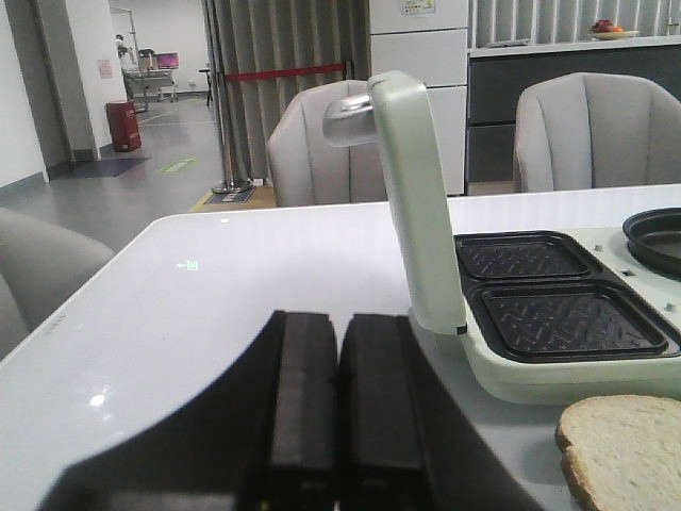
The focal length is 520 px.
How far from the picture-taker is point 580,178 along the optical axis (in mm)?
1362

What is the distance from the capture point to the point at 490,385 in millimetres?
367

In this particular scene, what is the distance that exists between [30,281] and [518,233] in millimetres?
611

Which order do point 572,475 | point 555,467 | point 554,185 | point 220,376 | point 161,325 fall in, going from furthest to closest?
point 554,185 → point 161,325 → point 555,467 → point 572,475 → point 220,376

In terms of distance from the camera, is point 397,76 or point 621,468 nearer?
point 621,468

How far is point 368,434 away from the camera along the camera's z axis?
0.079m

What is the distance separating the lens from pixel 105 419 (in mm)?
416

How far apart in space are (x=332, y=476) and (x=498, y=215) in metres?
0.794

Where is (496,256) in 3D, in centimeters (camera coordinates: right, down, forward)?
(16.1, 2.5, 54.4)

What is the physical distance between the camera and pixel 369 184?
1.642 metres

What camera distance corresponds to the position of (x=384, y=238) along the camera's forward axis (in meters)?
0.760

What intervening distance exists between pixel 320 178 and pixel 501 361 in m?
1.325

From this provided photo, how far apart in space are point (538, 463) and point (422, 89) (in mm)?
254

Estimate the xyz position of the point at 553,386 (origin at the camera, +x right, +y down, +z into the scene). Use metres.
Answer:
(0.143, 0.104, 0.353)

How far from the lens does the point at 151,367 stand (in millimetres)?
483

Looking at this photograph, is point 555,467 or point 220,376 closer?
point 220,376

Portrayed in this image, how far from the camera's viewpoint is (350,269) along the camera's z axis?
0.662 meters

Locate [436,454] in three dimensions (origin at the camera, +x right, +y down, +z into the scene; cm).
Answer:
(1.4, 3.2, 7.6)

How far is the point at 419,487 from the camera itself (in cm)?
7.2

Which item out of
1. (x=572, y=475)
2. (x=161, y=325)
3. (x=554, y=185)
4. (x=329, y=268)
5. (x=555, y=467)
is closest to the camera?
(x=572, y=475)

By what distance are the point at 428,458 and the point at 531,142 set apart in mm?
1320

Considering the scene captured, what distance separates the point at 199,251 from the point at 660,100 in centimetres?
119.3
